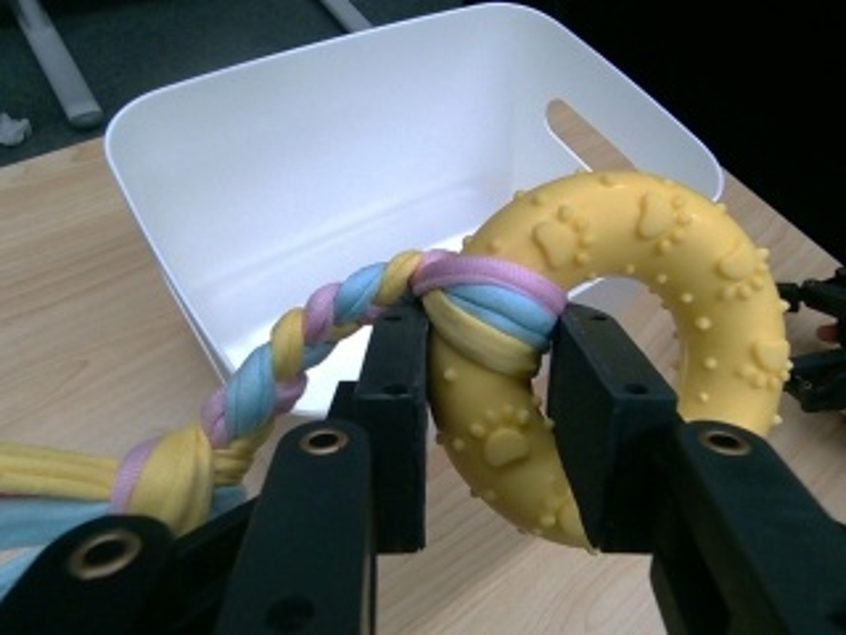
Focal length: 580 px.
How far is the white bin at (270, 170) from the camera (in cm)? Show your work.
True size ≈ 26.9 cm
Edge pixels: (151, 245), (624, 76)
Size in the image = √((624 - 151)² + (245 - 76)²) = 502 px
Distance = focal length · true size / size in the image = 580 · 26.9 / 502 = 31.1 cm
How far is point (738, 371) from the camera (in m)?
0.095
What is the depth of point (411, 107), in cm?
36.1
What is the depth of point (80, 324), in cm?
34.7
